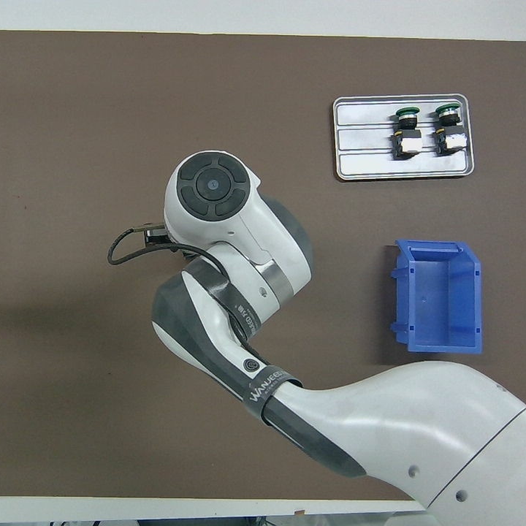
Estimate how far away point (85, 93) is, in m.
0.880
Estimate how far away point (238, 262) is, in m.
0.488
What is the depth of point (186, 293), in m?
0.487
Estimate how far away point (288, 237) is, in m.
0.494
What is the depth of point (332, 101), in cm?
87.7
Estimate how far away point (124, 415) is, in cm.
83.6
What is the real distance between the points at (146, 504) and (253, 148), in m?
0.624
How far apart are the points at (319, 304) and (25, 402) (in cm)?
52.0
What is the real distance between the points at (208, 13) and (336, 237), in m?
0.458
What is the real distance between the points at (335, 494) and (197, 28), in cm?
82.8
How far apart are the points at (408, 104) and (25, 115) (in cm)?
66.9
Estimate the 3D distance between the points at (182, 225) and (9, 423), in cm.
53.9
